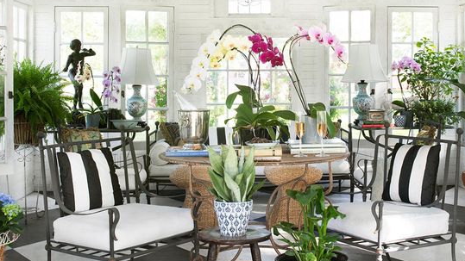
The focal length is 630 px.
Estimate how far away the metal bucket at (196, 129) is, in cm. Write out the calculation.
Edge pixels: (193, 109), (193, 144)
Physical size ≈ 26.3 cm
Apparent size = 144 - 109 = 35 px
Depth = focal length * physical size / apparent size = 630 * 26.3 / 35 = 473.4 cm
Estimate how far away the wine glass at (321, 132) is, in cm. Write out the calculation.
Edge pixels: (321, 111), (322, 153)
Physical size ≈ 30.0 cm
Apparent size = sqrt((322 - 321)^2 + (153 - 111)^2) = 42 px
Depth = focal length * physical size / apparent size = 630 * 30.0 / 42 = 450.0 cm
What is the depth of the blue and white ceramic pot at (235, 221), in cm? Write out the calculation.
Edge pixels: (214, 209), (252, 209)
Physical size ≈ 19.4 cm
Apparent size = 252 - 214 = 38 px
Depth = focal length * physical size / apparent size = 630 * 19.4 / 38 = 321.6 cm
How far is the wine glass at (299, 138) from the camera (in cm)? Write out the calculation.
Edge pixels: (299, 116), (299, 155)
Physical size ≈ 27.6 cm
Apparent size = 155 - 116 = 39 px
Depth = focal length * physical size / apparent size = 630 * 27.6 / 39 = 445.8 cm
